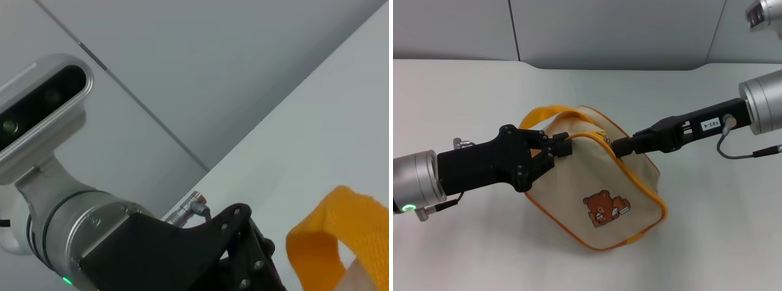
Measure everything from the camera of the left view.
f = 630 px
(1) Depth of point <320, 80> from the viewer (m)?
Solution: 0.760
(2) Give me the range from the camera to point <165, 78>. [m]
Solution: 0.801
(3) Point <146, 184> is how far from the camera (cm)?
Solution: 84.7
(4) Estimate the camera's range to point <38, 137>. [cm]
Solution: 32.6
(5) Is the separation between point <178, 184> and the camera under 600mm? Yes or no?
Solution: No
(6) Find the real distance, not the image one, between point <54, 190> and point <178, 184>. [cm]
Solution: 51.6
